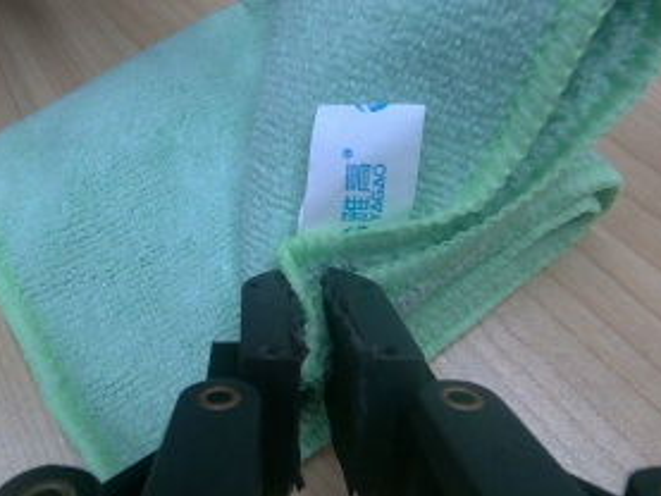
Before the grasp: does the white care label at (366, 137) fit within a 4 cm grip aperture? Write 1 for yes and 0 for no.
1
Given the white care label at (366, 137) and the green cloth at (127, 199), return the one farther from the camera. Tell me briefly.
Farther: the green cloth
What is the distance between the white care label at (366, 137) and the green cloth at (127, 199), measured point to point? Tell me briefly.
7.0 cm or so.
